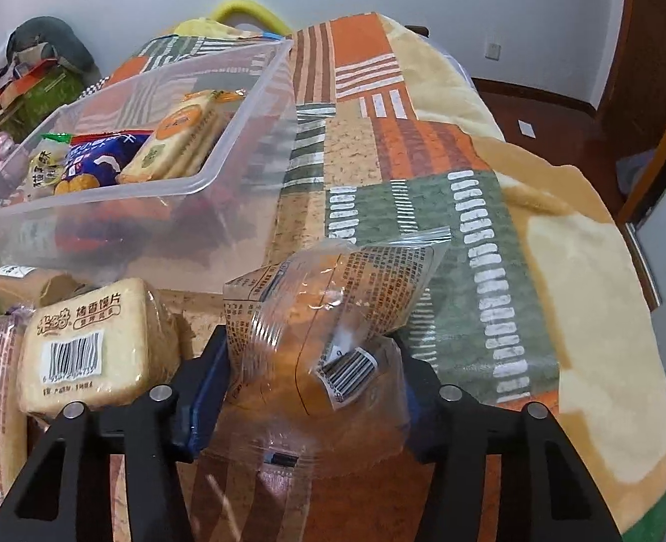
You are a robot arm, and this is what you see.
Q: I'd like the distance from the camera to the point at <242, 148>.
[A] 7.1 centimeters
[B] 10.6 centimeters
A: [B]
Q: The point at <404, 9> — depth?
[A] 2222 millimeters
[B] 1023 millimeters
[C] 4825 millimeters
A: [B]
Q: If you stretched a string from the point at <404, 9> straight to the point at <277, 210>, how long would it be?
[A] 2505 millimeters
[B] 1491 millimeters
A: [B]
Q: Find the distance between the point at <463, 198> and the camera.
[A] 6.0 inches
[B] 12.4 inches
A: [A]
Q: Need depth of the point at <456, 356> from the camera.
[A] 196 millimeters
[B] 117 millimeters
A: [B]
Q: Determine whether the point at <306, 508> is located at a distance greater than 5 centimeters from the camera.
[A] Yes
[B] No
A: [A]
